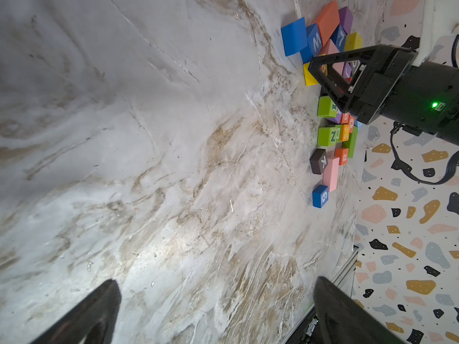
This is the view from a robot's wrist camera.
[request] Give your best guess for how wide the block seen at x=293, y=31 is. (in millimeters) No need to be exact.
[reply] roughly 28 millimeters
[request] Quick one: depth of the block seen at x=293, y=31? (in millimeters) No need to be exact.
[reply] roughly 220 millimeters
